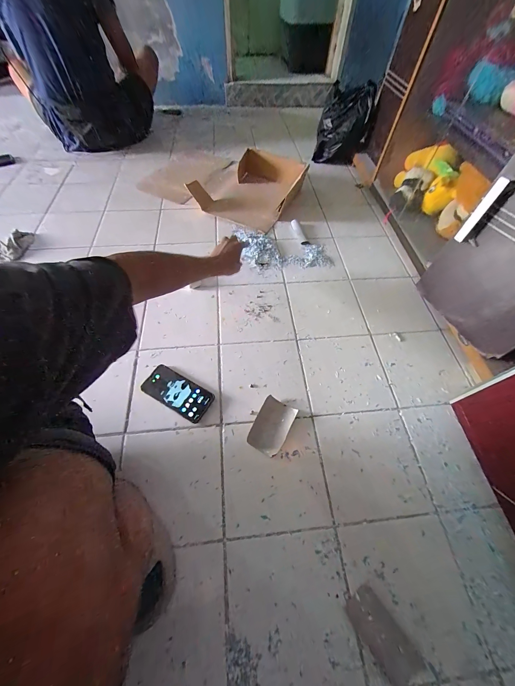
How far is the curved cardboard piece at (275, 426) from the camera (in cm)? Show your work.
Edge pixels: (284, 403), (260, 451)
Actual span parallel to the image plane ≈ 11.5 cm
Apparent span = √((284 - 260)² + (451 - 403)²) = 54 px
Focal length ≈ 260 px
Distance = focal length · actual span / apparent span = 260 · 11.5 / 54 = 55.4 cm
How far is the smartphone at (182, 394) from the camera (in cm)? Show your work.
Edge pixels: (149, 375), (207, 411)
Actual span parallel to the image plane ≈ 15.3 cm
Apparent span = √((207 - 149)² + (411 - 375)²) = 68 px
Distance = focal length · actual span / apparent span = 260 · 15.3 / 68 = 58.5 cm
